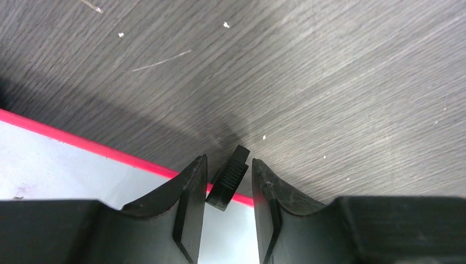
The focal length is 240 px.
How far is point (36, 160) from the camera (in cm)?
18.2
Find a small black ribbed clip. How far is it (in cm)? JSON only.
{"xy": [228, 181], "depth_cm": 14.4}
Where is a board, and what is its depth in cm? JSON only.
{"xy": [55, 171], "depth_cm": 18.9}
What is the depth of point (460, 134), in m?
0.147
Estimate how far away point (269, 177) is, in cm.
10.4
